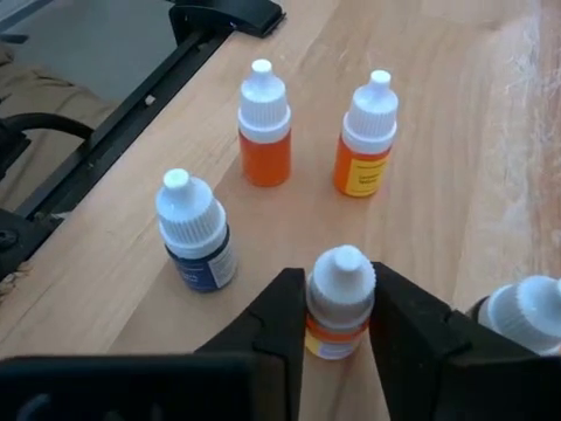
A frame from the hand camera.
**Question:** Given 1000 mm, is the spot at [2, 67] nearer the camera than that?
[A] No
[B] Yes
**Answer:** B

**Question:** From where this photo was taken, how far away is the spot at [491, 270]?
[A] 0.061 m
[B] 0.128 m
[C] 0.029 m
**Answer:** B

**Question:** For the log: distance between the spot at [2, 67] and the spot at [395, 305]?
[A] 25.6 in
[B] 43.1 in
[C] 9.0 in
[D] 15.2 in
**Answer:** A

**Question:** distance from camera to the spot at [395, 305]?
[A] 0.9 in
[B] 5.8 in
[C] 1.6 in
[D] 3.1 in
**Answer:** D

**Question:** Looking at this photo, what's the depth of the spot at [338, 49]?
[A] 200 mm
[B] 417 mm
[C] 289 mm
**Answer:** A

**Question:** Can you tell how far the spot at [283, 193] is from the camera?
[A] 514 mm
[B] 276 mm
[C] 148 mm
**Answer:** C

